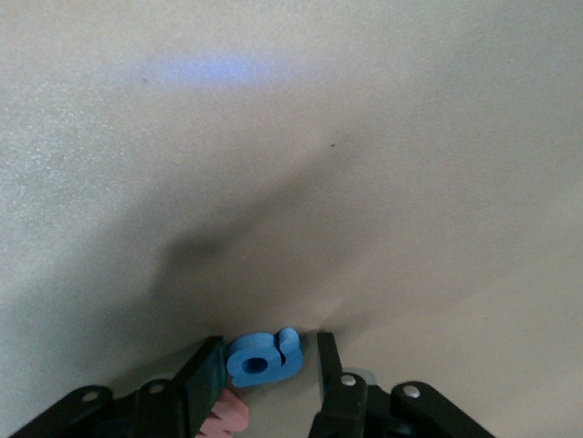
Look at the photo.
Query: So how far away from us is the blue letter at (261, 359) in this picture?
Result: Roughly 15.7 cm.
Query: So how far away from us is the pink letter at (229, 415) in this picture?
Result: Roughly 16.4 cm.
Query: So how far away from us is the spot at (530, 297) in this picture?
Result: Roughly 16.2 cm.
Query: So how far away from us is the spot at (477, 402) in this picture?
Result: Roughly 19.5 cm.
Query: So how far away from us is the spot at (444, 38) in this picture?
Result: Roughly 10.7 cm.
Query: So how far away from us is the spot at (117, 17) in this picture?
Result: Roughly 9.5 cm.
